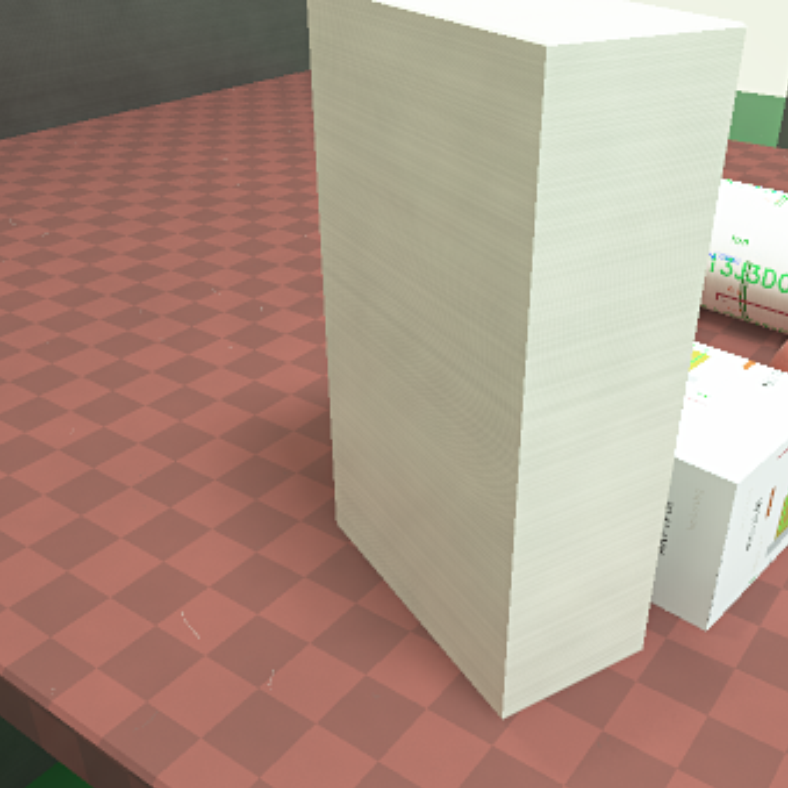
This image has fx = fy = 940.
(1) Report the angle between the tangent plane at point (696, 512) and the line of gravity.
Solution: 0°
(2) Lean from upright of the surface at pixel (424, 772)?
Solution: 90°
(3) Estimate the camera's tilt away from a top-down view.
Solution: 60°
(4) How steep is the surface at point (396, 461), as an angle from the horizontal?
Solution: 90°
